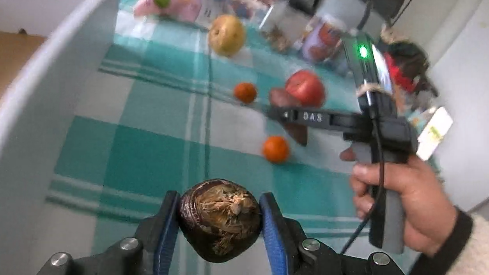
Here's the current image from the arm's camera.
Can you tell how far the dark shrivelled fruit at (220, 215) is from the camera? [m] Approx. 0.103 m.
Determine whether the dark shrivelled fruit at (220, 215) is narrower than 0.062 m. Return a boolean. True
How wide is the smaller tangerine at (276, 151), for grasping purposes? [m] Approx. 0.032 m.
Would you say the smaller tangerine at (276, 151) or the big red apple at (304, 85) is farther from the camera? The big red apple.
